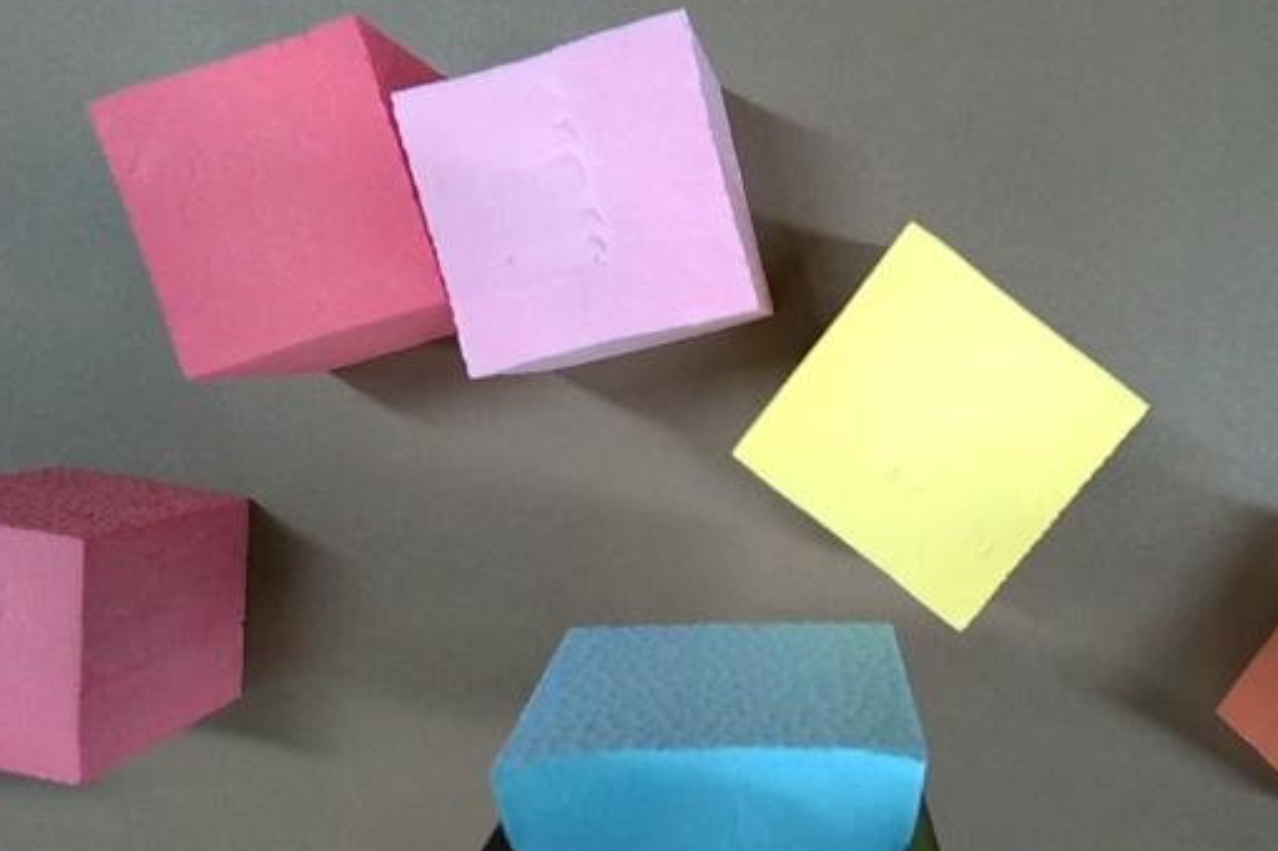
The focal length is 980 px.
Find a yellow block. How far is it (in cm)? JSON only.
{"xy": [937, 430], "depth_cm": 19.9}
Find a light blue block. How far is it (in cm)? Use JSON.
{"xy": [709, 786], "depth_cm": 12.6}
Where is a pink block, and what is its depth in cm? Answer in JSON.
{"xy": [106, 576], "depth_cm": 22.3}
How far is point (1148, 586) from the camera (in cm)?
26.3
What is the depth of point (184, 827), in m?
0.291
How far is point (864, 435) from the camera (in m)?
0.200
